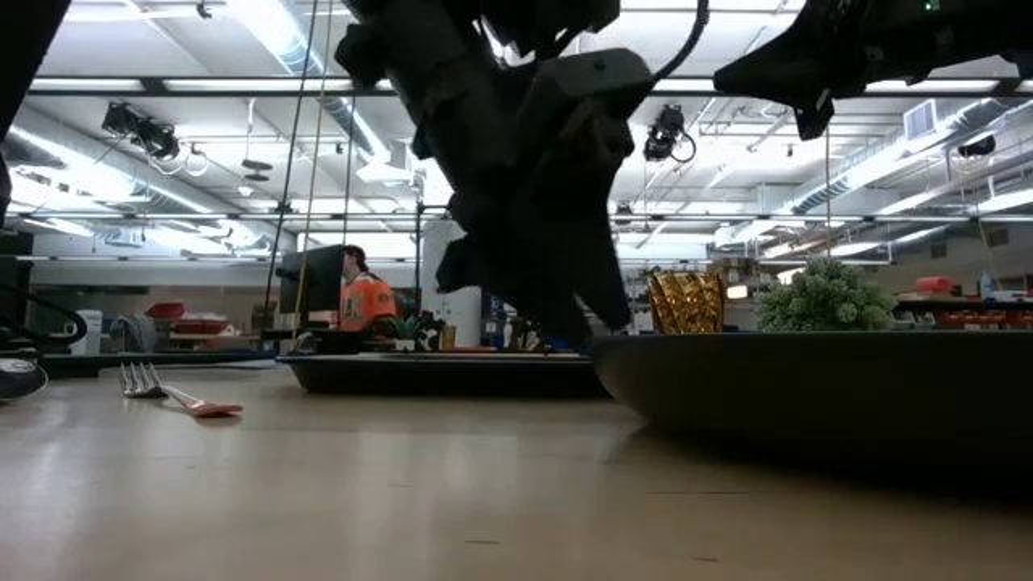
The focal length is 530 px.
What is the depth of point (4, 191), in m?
0.387
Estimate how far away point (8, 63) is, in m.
0.368
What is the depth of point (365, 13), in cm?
31.1
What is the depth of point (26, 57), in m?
0.375
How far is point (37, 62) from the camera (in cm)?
38.2
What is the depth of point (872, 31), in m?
0.322
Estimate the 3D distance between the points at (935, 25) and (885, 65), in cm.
3.4
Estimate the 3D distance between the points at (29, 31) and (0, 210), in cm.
13.1
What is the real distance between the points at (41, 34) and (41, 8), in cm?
1.7
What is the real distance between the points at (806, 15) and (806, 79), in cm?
4.5
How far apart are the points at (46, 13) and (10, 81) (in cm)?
5.4
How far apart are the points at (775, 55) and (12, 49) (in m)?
0.543
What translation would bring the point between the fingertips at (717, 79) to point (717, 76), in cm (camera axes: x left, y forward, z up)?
0.2, -0.5, 0.1
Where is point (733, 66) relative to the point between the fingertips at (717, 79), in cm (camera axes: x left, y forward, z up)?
-0.8, -1.1, 0.6
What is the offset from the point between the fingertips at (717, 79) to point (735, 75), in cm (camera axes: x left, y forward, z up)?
-0.9, -1.2, -0.1
